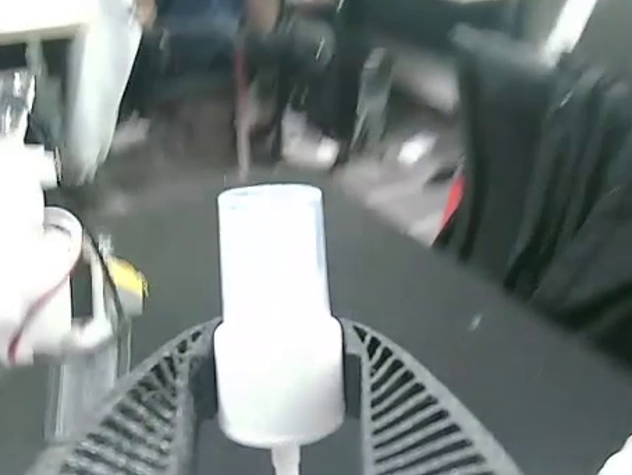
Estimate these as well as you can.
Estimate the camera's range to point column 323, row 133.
The distance from the camera to point column 323, row 133 is 2.04 m.
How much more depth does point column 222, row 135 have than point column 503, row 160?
Behind point column 503, row 160, at a greater camera distance, sits point column 222, row 135, by 1.28 m.
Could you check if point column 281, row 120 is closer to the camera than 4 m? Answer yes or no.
yes
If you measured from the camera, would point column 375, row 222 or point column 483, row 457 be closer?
Of the two, point column 375, row 222 and point column 483, row 457, the one nearest the camera is point column 483, row 457.
